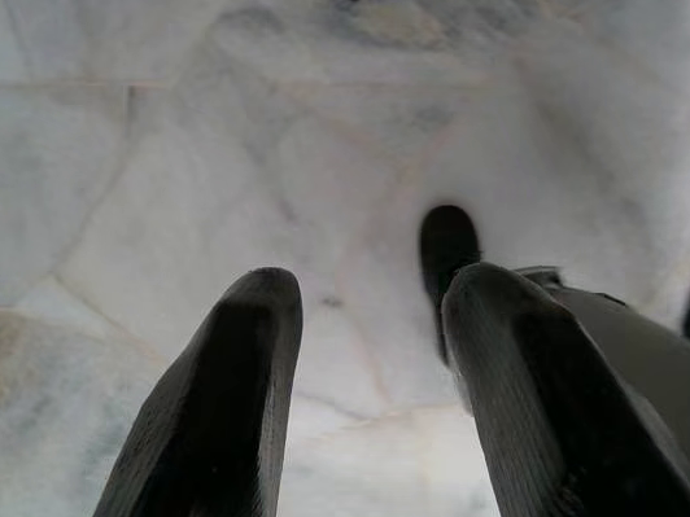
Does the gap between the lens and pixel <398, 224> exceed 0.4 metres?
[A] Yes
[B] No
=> [A] Yes
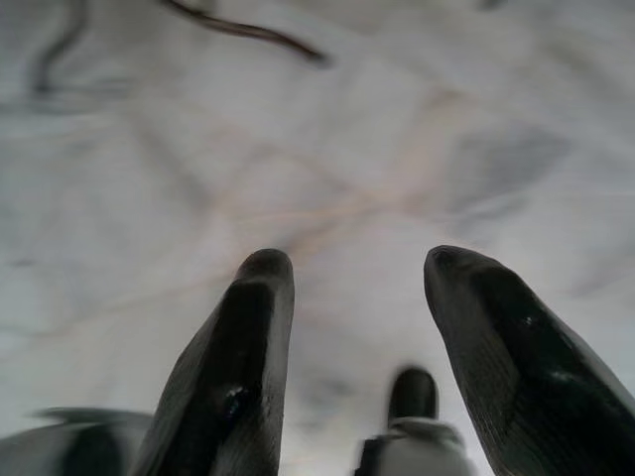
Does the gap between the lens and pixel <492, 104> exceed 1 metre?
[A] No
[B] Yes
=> [A] No
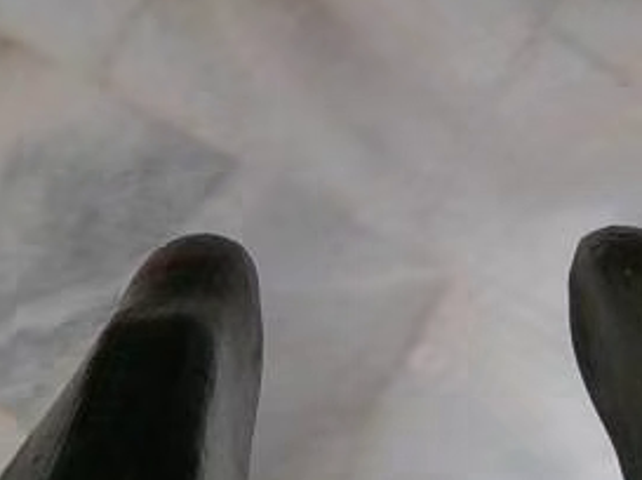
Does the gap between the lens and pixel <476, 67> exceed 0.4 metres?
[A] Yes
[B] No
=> [A] Yes
